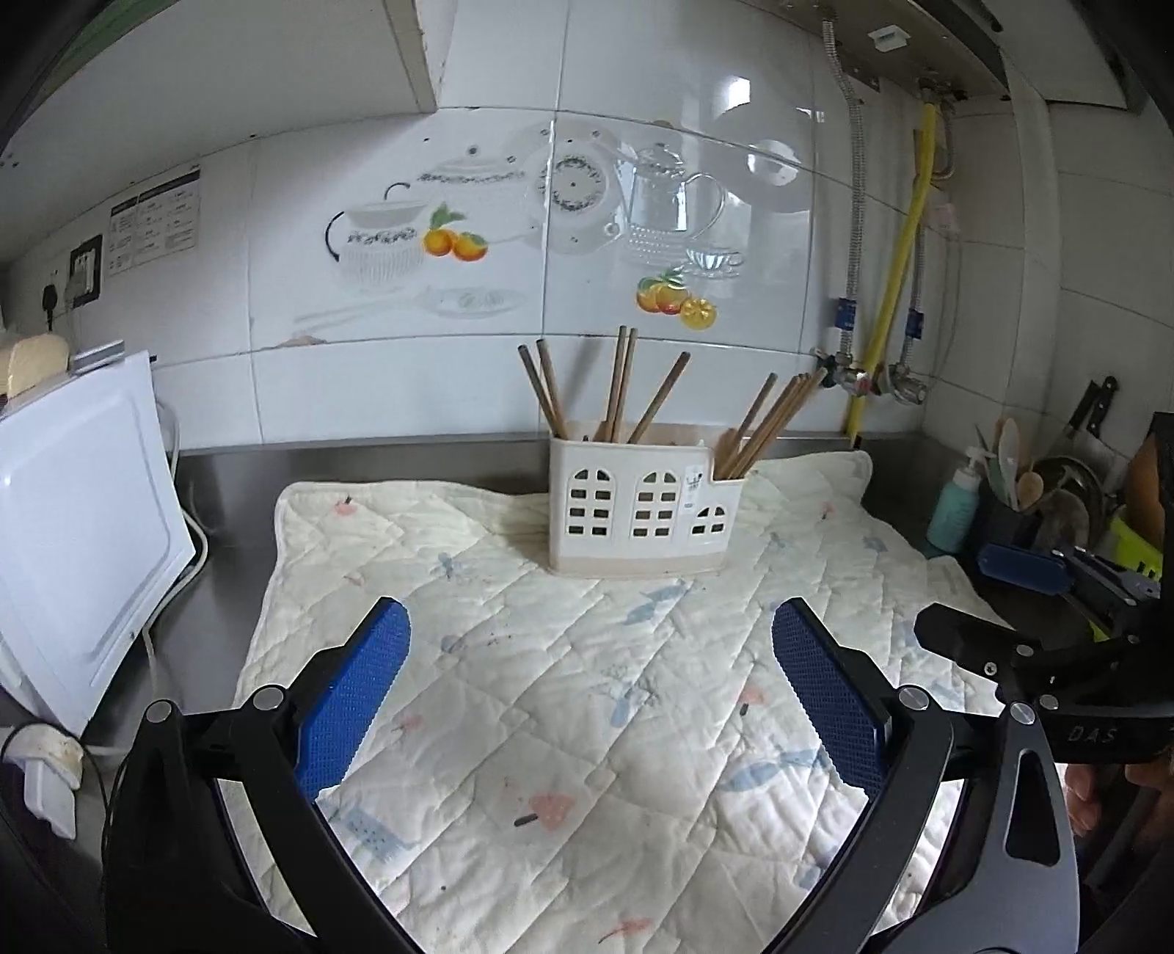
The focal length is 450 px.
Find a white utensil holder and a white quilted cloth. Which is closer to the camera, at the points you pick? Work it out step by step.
White utensil holder: at (633, 511), depth ≈ 42.1 cm
White quilted cloth: at (585, 763), depth ≈ 25.0 cm
Comparison: 25.0 < 42.1
Answer: white quilted cloth
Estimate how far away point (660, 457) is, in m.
0.399
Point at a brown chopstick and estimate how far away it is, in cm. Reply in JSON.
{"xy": [650, 415], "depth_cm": 38.7}
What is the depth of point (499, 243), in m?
0.404
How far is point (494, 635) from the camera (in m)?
0.353
